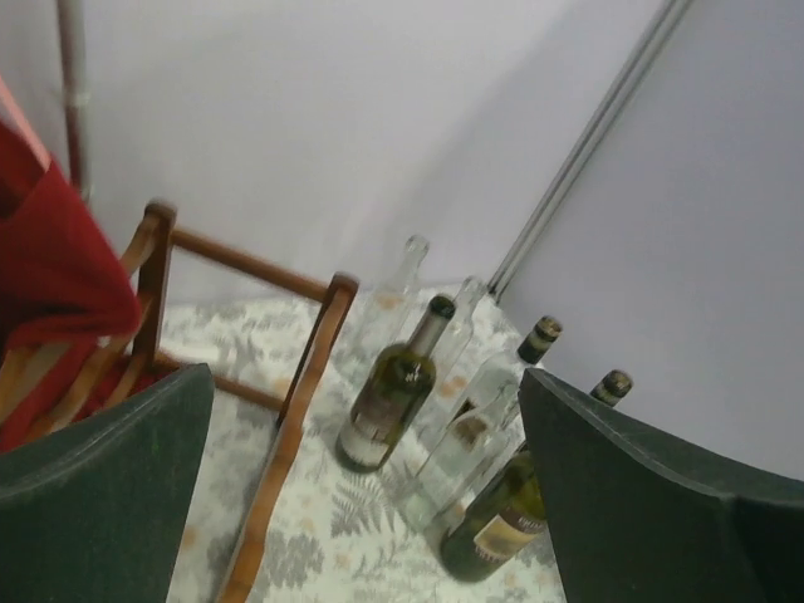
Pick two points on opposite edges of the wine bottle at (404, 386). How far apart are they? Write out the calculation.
Physical size: about 7.1 cm
Edges: (372, 370), (427, 398)
Size in the image = sqrt((427 - 372)^2 + (398 - 370)^2) = 62 px
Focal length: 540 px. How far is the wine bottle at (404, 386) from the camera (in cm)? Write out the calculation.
Distance from the camera = focal length * physical size / size in the image = 540 * 7.1 / 62 = 61.8 cm
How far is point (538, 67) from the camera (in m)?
0.804
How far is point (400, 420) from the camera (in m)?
0.638
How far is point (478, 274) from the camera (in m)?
1.147
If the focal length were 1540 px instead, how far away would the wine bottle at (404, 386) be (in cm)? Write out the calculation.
Distance from the camera = focal length * physical size / size in the image = 1540 * 7.1 / 62 = 176.4 cm
